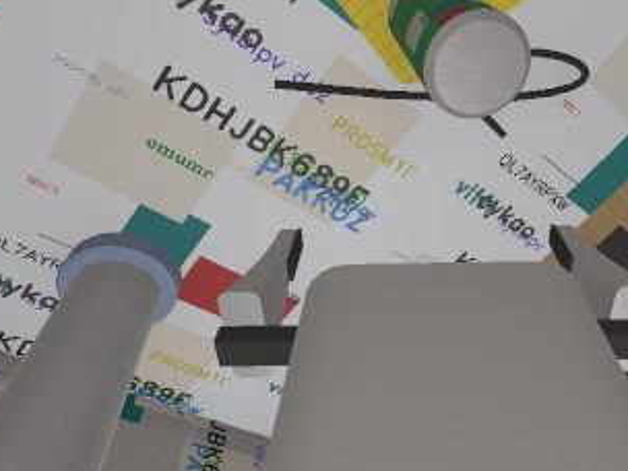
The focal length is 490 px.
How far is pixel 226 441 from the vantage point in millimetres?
565

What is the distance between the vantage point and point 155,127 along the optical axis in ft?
1.25

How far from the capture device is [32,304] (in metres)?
0.48

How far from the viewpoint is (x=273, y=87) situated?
361 millimetres

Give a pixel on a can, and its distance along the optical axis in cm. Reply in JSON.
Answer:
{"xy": [459, 46], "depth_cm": 21.1}

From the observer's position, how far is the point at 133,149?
39.1 centimetres
